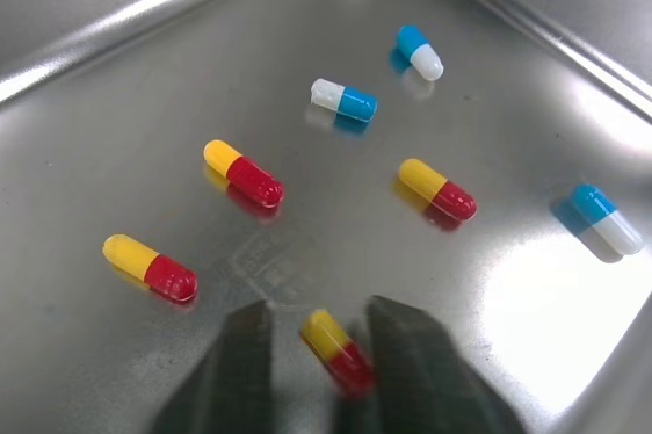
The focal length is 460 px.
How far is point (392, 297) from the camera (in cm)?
11.2
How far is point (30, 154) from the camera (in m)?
0.117
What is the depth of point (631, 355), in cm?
10.9
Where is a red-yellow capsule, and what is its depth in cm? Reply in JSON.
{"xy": [171, 280], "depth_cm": 10.4}
